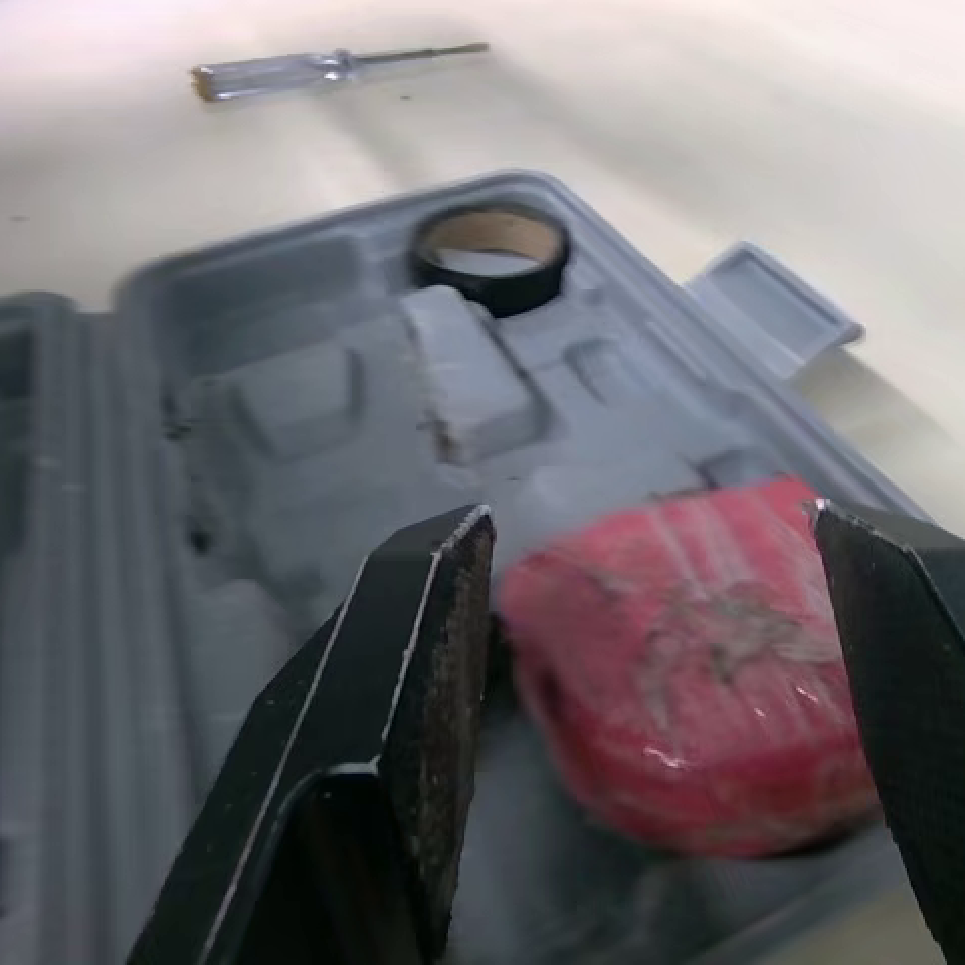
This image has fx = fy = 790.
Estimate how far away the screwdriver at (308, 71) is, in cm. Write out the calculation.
True size ≈ 12.7 cm
Edge pixels: (194, 85), (487, 51)
Size in the image = √((487 − 194)² + (85 − 51)²) = 295 px
Depth = focal length × true size ÷ size in the image = 790 × 12.7 ÷ 295 = 34.0 cm
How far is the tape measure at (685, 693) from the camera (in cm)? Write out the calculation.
True size ≈ 5.2 cm
Edge pixels: (647, 506), (718, 854)
Size in the image = √((718 − 647)² + (854 − 506)²) = 355 px
Depth = focal length × true size ÷ size in the image = 790 × 5.2 ÷ 355 = 11.6 cm
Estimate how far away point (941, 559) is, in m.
0.07
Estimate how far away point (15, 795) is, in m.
0.11
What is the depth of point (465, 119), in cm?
30.0
